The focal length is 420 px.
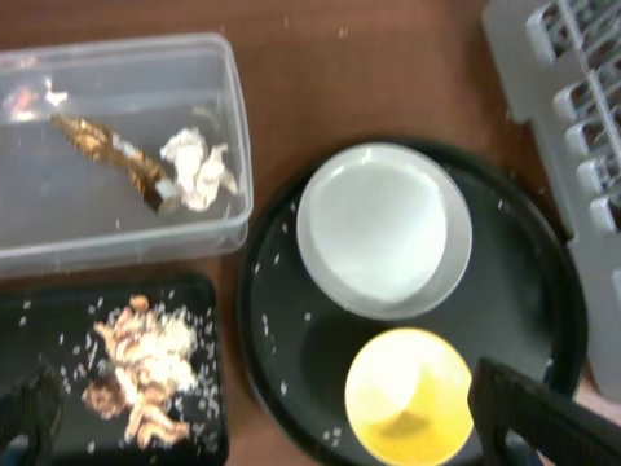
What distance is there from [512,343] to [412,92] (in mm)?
309

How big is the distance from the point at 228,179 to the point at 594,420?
398 mm

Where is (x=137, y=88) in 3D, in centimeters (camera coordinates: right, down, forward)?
(-18.9, -15.8, 44.3)

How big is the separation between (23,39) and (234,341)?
43.8 cm

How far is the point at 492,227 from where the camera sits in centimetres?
49.3

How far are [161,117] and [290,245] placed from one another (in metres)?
0.21

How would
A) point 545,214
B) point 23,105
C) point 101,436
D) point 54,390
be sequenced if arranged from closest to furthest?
point 54,390, point 101,436, point 23,105, point 545,214

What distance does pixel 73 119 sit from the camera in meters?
0.41

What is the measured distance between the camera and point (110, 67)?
0.40 meters

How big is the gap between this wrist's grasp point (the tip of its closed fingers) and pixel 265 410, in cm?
33.4

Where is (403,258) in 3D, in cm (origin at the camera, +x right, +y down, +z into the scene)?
(9.9, 2.7, 46.8)

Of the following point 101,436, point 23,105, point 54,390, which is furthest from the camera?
point 23,105

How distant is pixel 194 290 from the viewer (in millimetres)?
430

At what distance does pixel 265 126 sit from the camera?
19.26 inches

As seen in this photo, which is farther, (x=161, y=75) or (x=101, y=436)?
(x=161, y=75)

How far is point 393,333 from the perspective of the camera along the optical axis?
40.7 centimetres

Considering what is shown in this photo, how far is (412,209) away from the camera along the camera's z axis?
0.48 metres

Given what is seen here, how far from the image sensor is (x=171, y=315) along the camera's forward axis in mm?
420

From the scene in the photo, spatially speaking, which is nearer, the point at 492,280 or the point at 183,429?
the point at 183,429

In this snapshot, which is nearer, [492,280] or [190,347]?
[190,347]

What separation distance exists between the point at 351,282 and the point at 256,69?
0.913 feet

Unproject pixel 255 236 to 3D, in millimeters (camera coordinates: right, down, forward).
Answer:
(-59, 3, 441)

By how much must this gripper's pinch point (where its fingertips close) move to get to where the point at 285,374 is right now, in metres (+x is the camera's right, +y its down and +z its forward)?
(-0.016, 0.109, 0.330)

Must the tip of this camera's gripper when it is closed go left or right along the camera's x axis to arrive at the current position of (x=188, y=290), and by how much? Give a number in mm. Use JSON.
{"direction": "left", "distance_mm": 118}

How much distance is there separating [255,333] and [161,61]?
288 millimetres

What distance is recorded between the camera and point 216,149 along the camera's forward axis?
1.413 ft

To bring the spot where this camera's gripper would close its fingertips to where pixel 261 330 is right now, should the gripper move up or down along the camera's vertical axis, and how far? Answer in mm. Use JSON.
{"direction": "down", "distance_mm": 67}
